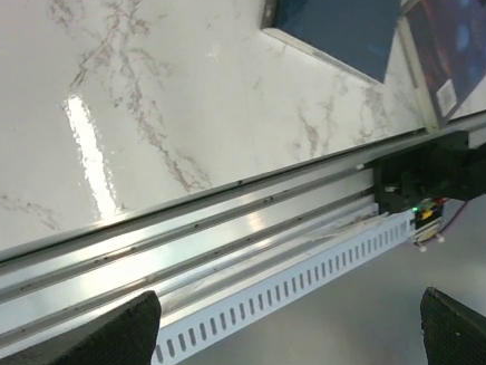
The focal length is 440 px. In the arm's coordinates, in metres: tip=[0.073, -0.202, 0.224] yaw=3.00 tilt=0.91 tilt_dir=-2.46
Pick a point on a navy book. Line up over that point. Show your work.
Navy book: pixel (341, 19)
Going straight down, the gripper lands at: (85, 211)
Offset right in the picture ≈ 0.235 m
Offset up in the picture ≈ 0.153 m
Picture right, in the arm's axes = (cos(yaw), sin(yaw)) = (cos(3.00), sin(3.00)) = (-0.990, 0.141)
Picture up, in the arm's axes = (-sin(yaw), cos(yaw)) = (-0.141, -0.990)
Move = offset right × picture right + offset up × picture up = 0.235 × (-0.990, 0.141) + 0.153 × (-0.141, -0.990) = (-0.254, -0.118) m
Goal = tip + move = (0.073, -0.202) + (-0.254, -0.118) = (-0.181, -0.320) m
Length of the move = √((-0.254)² + (-0.118)²) = 0.280 m
Lined up to begin with (within 0.02 m)? 0.280 ≥ 0.02, so no
